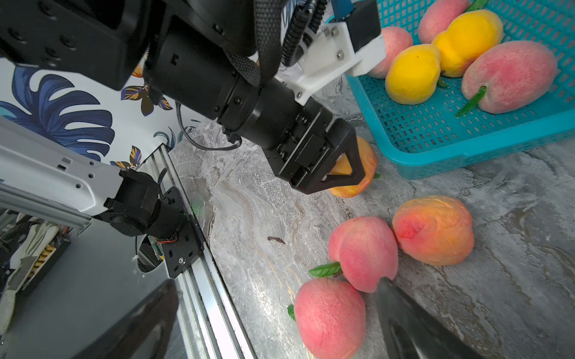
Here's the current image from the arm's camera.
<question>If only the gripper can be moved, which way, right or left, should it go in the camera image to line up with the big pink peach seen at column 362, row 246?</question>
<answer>right</answer>
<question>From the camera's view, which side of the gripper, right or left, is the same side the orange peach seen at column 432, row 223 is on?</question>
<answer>right</answer>
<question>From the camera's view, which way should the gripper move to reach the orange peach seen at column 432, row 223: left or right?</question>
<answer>right</answer>
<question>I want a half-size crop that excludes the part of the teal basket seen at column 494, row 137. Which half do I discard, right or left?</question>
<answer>right</answer>
